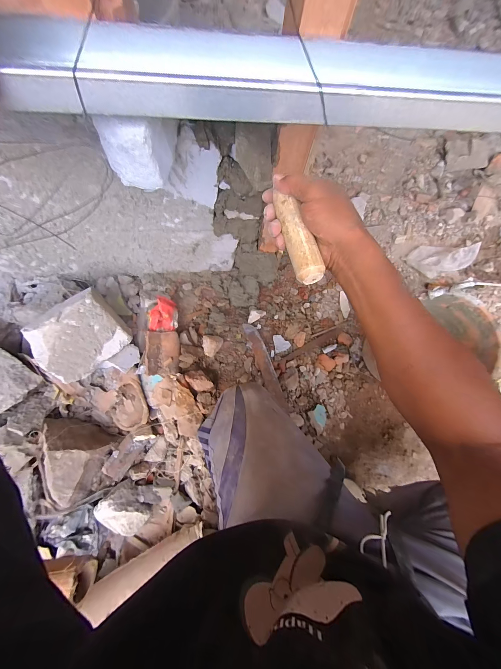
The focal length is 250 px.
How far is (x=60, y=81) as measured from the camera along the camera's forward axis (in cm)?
23.2

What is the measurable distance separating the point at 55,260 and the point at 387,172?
1.07 metres

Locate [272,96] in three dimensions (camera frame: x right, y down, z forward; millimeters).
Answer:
(22, -238, 254)

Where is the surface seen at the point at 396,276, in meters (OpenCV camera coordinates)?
(0.148, -0.059, 0.258)

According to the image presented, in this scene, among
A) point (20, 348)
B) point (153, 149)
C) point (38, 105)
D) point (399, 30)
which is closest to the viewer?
point (38, 105)

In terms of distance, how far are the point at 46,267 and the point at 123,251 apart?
0.743ft

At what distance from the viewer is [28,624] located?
13.7 centimetres

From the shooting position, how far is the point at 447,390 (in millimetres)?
237

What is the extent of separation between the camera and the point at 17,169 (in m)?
0.39

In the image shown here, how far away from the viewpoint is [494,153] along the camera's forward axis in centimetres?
86.4

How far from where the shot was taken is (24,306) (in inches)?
25.18

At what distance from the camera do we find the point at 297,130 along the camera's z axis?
35.2 centimetres

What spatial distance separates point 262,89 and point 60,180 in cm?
36.6

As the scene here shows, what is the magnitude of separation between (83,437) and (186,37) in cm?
74.8

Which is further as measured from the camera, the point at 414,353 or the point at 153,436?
the point at 153,436

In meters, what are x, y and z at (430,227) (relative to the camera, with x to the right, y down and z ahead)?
(0.600, -0.355, 0.847)

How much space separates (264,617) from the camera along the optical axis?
26.2 centimetres

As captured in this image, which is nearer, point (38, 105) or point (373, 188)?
point (38, 105)

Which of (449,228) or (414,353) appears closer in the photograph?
(414,353)

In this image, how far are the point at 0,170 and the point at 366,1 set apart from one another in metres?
1.68

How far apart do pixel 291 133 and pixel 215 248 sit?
0.32m

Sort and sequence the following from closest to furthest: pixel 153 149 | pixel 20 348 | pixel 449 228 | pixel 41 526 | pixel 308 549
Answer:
pixel 153 149 < pixel 308 549 < pixel 41 526 < pixel 20 348 < pixel 449 228

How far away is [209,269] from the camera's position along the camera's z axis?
0.73 m
